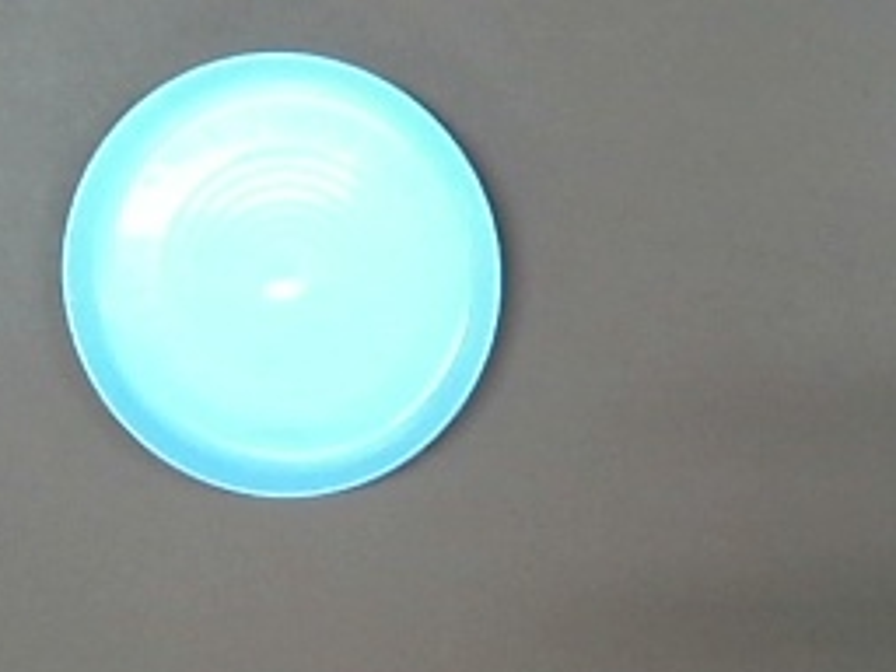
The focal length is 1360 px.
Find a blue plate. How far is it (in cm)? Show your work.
Location: (281, 274)
Opposite edges: (281, 54), (281, 495)
Size in the image = 495 - 54 = 441 px
True size ≈ 18.5 cm
Depth = focal length * true size / size in the image = 1360 * 18.5 / 441 = 57.1 cm
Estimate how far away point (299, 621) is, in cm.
61.8
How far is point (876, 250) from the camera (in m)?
0.584
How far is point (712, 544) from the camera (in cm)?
60.8
